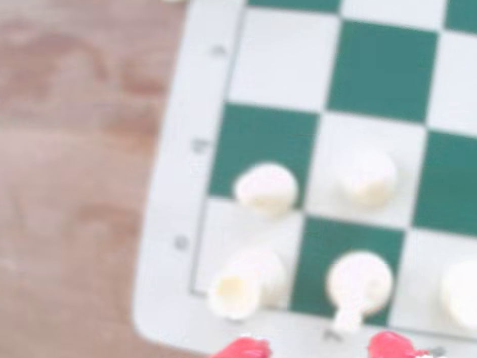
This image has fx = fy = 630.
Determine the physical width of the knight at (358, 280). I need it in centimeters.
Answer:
Approximately 2.2 centimeters.
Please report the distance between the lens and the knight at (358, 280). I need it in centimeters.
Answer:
About 21.1 centimeters.
